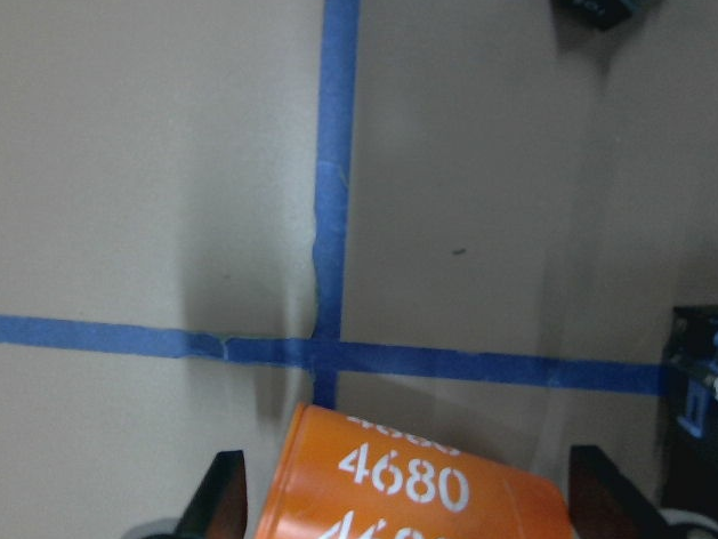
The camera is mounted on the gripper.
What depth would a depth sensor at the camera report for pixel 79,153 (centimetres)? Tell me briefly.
About 15.6 centimetres from the camera.

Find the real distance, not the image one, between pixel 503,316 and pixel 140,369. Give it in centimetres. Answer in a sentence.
It comes to 11.6 centimetres.

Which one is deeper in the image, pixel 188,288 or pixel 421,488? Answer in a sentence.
Pixel 188,288 is further.

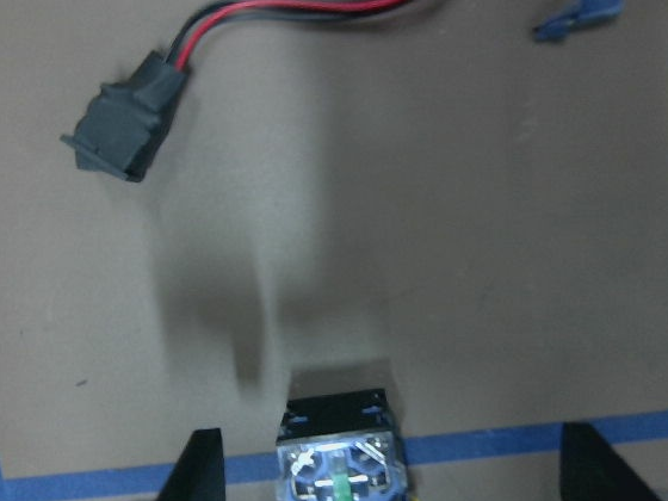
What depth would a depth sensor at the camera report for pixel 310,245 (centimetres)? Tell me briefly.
About 17.3 centimetres from the camera.

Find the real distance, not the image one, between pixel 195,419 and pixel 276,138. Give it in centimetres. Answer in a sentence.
It comes to 9.5 centimetres.

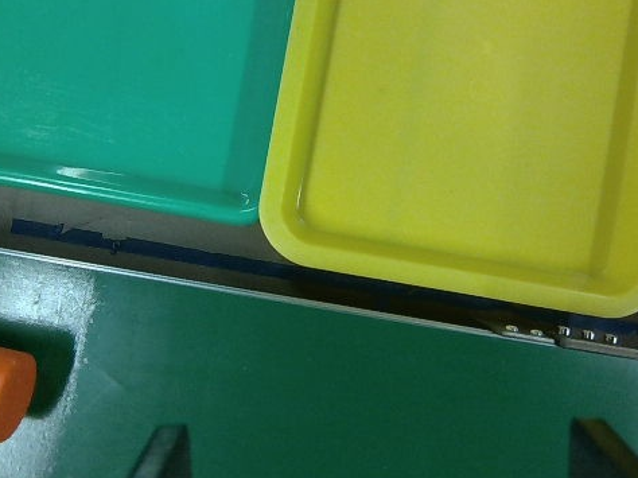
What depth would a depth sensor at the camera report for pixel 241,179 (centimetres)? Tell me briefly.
About 41.3 centimetres from the camera.

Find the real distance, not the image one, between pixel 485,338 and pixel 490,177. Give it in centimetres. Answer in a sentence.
It comes to 11.9 centimetres.

